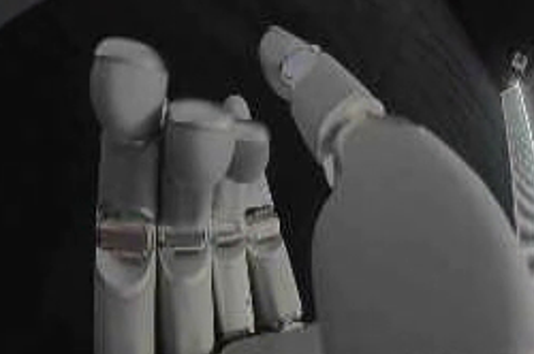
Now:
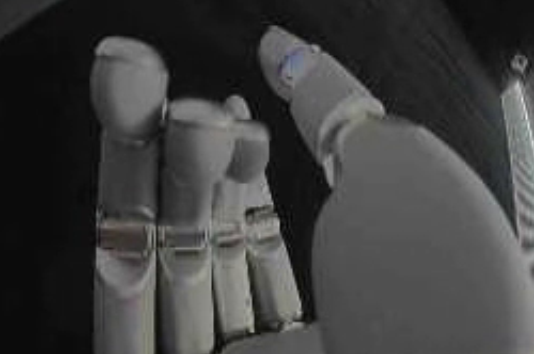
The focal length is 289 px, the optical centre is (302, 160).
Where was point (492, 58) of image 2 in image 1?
[492, 57]
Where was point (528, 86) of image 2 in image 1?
[528, 86]
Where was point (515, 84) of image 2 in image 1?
[515, 83]
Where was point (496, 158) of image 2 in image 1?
[495, 158]
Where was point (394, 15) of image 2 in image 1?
[394, 13]
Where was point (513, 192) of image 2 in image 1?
[512, 192]
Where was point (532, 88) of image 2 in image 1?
[532, 88]
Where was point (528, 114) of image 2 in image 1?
[528, 113]
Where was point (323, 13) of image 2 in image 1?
[323, 10]
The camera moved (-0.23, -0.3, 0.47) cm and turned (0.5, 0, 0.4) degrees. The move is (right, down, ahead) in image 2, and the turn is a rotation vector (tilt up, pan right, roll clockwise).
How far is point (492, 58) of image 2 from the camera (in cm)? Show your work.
In image 1: (492, 57)
Lens distortion: too large to triangulate
Estimated depth ≈ 241.7 cm
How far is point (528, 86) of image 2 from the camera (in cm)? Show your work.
In image 1: (528, 86)
Lens distortion: too large to triangulate
Estimated depth ≈ 228.7 cm
